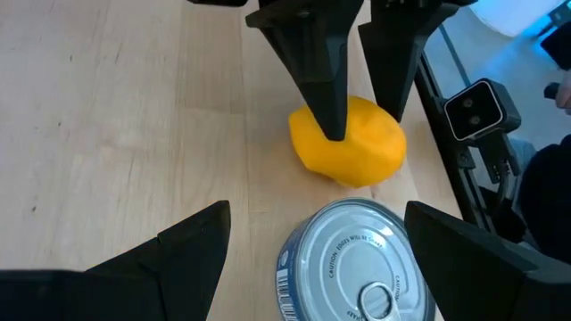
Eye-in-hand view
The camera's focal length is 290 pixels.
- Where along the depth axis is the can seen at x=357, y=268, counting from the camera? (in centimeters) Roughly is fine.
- 16 centimeters
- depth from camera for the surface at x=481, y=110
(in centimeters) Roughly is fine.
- 26 centimeters
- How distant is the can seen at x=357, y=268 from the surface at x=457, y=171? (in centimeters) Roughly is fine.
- 18 centimeters
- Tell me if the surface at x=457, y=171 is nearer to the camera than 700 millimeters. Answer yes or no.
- yes
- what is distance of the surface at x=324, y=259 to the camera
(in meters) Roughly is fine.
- 0.15 meters
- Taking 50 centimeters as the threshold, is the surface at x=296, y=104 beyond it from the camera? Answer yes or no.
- no
